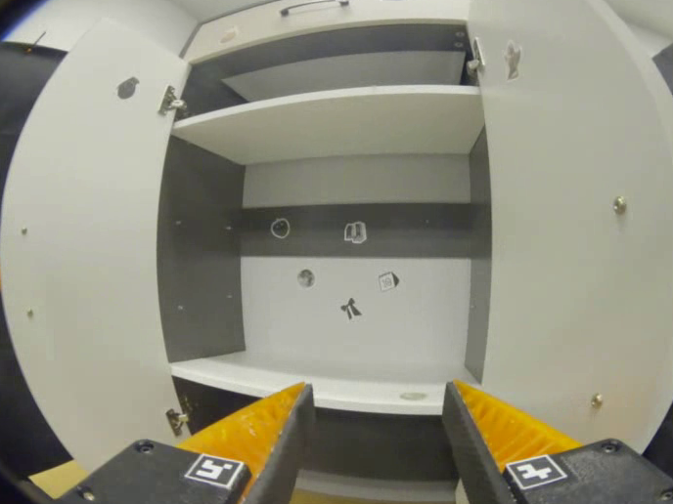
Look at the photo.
Is it more than 30 centimeters from the camera to the shoe cabinet at (336, 122)? Answer yes or no.
Answer:
Yes
Need the closer of the point at (553, 221) and the point at (330, 113) to the camera.
Answer:
The point at (553, 221)
The point at (322, 186) and the point at (328, 68): which one is nearer to the camera?
Answer:
The point at (328, 68)
quick q: the point at (321, 201) farther from cam than the point at (579, 307)? Answer yes or no.
Answer:
Yes
Compute the norm of the vector from the shoe cabinet at (336, 122) to the point at (276, 380). (Unit: cm)
Answer:
45.5 centimeters
Please tell me the depth of the point at (276, 380) as seen from the camera. (Unit: cm)
Answer:
43.3 centimeters
